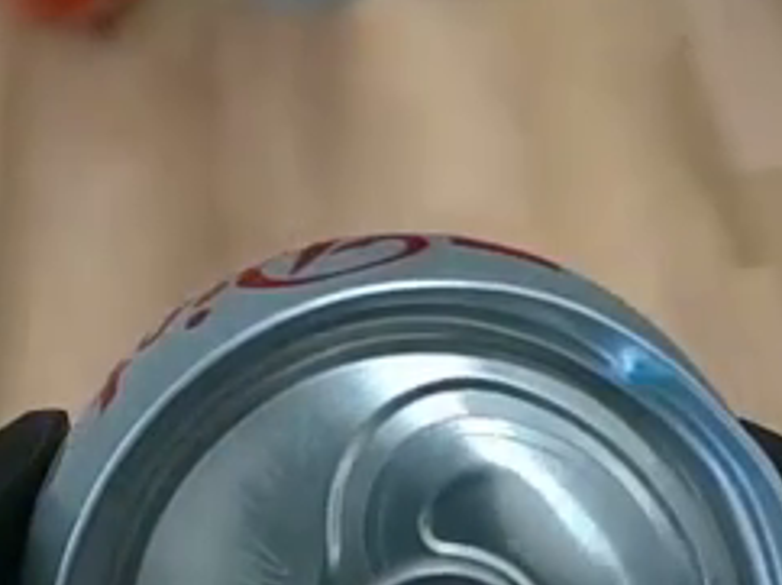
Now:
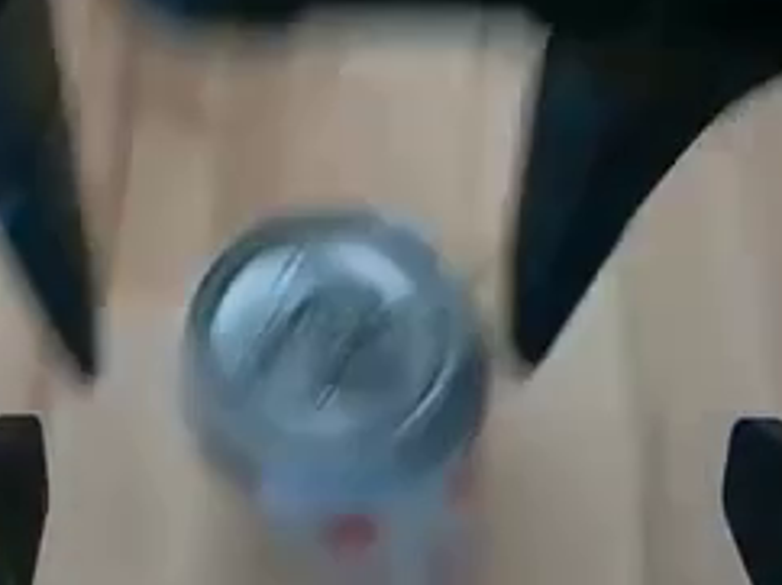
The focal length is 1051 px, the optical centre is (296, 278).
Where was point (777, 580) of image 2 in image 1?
on the gripper
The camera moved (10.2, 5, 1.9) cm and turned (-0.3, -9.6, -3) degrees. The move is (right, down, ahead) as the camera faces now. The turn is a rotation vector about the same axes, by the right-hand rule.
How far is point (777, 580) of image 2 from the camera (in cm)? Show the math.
Same point in image 1: it moves with the camera, so can't triangulate
Depth by eye ≈ 9.8 cm
